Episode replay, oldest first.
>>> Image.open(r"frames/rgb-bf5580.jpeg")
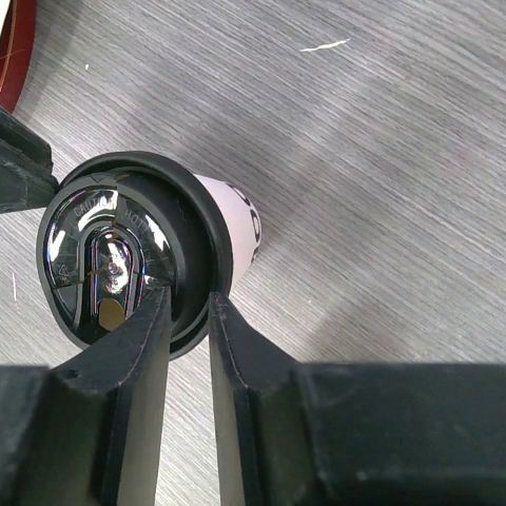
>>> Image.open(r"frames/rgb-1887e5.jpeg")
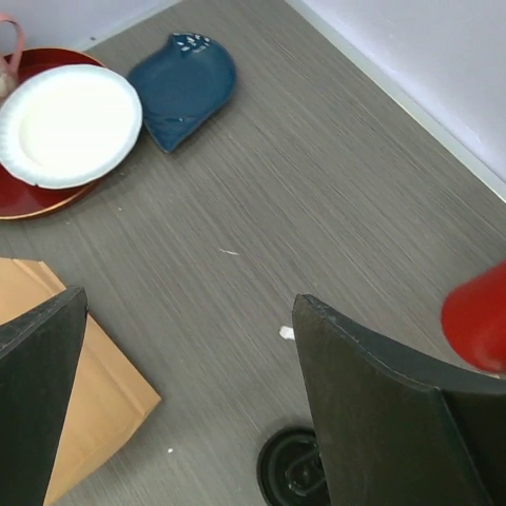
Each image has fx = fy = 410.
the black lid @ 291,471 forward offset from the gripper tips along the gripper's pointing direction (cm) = 1
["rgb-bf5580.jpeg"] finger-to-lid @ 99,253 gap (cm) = 4
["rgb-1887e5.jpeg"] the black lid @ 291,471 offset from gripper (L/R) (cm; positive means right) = +9
